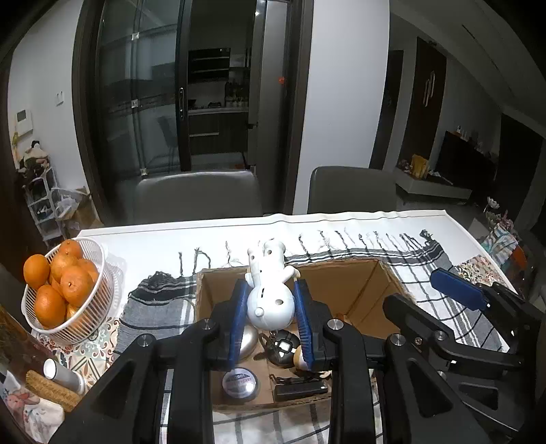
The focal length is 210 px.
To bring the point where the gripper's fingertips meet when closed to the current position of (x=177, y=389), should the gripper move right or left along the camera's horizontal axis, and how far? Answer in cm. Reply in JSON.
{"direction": "left", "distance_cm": 2.8}

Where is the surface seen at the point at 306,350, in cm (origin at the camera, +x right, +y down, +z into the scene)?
(1.4, 4.7, 7.4)

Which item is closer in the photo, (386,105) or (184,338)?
(184,338)

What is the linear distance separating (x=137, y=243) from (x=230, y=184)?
0.291 metres

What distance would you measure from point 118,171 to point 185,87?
775mm

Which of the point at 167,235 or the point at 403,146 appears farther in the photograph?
the point at 403,146

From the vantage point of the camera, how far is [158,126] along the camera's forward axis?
3.595 ft

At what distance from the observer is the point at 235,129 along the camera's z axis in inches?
112.26

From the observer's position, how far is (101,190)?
1204 mm

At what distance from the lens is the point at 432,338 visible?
0.071 m

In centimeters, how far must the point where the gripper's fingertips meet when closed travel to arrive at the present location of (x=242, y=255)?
32.6

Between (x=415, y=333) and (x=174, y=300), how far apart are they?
1.196 feet

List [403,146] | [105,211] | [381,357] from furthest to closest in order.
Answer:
1. [403,146]
2. [105,211]
3. [381,357]

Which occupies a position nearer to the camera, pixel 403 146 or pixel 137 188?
pixel 137 188

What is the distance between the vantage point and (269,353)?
0.261 m

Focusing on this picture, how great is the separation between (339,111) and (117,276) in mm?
1425

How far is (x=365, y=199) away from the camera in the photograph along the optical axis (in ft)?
2.143

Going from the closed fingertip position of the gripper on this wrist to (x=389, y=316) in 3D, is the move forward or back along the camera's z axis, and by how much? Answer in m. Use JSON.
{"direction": "back", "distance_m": 0.022}

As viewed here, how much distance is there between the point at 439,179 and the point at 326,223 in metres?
2.848

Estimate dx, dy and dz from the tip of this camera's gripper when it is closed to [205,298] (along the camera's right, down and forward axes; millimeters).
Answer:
(-71, 38, 83)

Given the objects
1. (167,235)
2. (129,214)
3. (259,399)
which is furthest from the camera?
(129,214)

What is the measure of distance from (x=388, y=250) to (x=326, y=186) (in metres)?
0.267

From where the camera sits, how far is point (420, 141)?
2.128 metres

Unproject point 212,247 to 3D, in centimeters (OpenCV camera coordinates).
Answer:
(-13.2, 3.4, 46.5)

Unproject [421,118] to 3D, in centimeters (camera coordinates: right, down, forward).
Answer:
(197.7, -148.6, 191.0)

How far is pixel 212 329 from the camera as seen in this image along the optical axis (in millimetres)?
75

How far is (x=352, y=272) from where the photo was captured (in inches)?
10.08
